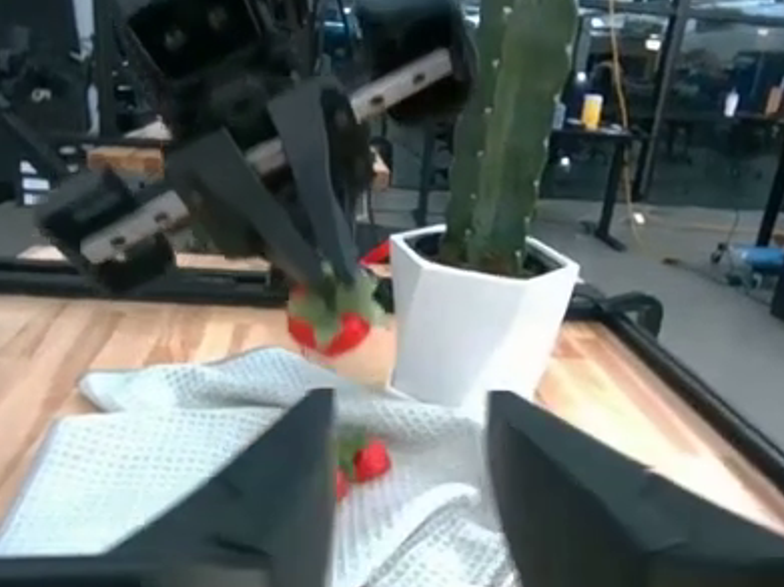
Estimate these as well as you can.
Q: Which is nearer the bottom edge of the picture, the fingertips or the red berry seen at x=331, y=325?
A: the fingertips
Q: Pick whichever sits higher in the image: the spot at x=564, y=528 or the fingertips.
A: the fingertips
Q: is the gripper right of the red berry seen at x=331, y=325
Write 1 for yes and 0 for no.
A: 1
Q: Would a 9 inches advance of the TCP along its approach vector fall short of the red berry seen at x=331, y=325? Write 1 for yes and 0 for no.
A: 0
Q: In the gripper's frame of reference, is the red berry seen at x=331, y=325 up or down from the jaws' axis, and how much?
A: down: 1.4 inches
